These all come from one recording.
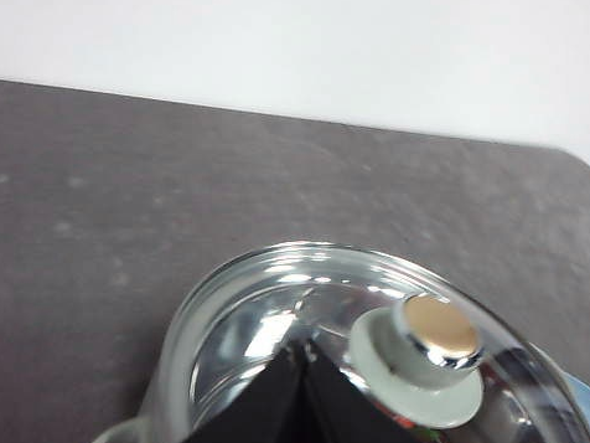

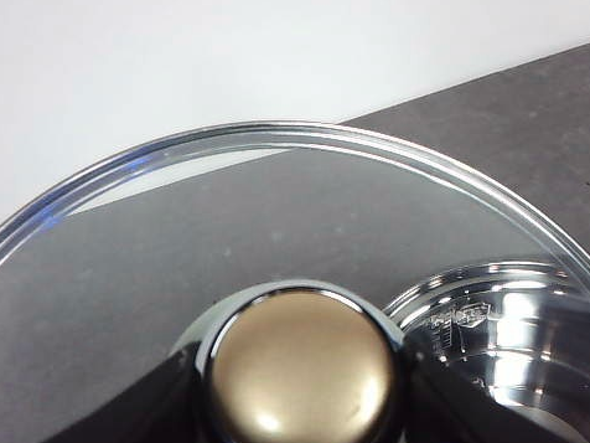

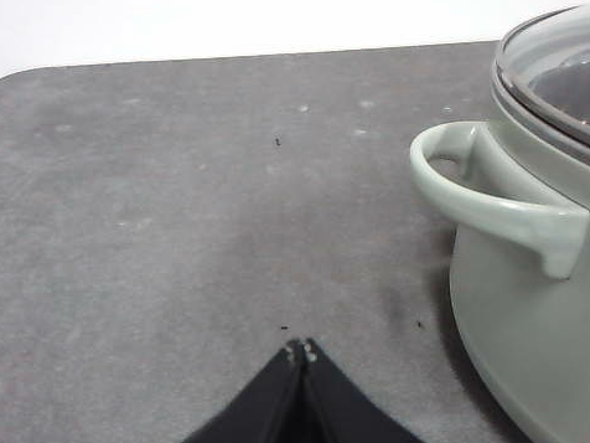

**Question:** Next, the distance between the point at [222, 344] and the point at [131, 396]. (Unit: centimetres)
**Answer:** 5.2 cm

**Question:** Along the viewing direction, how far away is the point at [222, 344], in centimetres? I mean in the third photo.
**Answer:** 29.6 cm

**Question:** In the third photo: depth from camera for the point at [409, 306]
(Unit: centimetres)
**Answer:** 31.5 cm

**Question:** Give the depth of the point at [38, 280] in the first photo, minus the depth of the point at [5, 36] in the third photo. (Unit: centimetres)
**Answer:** -27.8 cm

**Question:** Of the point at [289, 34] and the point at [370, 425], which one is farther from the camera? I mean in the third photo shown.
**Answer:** the point at [289, 34]

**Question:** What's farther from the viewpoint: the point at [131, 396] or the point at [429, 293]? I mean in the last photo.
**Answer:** the point at [429, 293]

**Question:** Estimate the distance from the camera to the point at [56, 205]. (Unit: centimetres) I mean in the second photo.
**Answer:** 17.9 cm

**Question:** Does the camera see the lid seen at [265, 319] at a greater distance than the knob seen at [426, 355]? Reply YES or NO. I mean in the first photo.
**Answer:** YES

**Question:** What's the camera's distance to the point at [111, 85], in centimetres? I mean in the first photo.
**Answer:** 73.6 cm

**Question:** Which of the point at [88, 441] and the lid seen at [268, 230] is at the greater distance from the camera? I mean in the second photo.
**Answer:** the lid seen at [268, 230]

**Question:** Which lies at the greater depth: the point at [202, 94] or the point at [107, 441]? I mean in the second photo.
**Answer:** the point at [202, 94]

